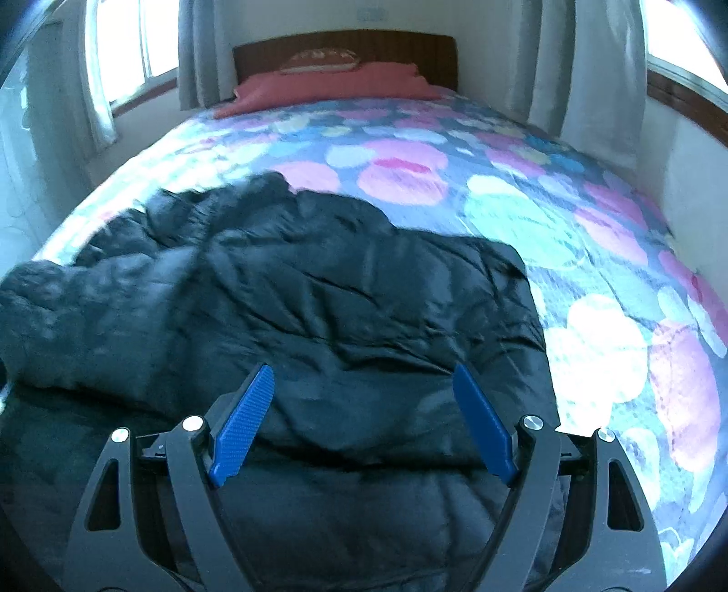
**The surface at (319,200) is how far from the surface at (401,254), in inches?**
4.2 in

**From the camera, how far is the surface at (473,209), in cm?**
29.8 cm

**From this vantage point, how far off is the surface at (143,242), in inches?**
8.9 in

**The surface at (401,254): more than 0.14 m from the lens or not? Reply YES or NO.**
YES

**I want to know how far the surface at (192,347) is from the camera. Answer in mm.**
154 mm

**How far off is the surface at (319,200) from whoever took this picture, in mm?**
255 mm

